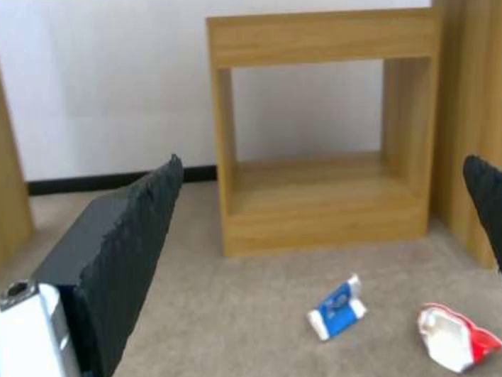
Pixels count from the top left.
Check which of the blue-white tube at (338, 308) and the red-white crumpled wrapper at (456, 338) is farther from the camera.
the blue-white tube

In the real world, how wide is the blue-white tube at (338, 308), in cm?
about 7.6 cm

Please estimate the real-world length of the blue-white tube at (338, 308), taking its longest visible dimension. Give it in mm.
about 112 mm

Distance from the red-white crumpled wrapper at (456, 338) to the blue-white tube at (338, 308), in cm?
about 22.5 cm

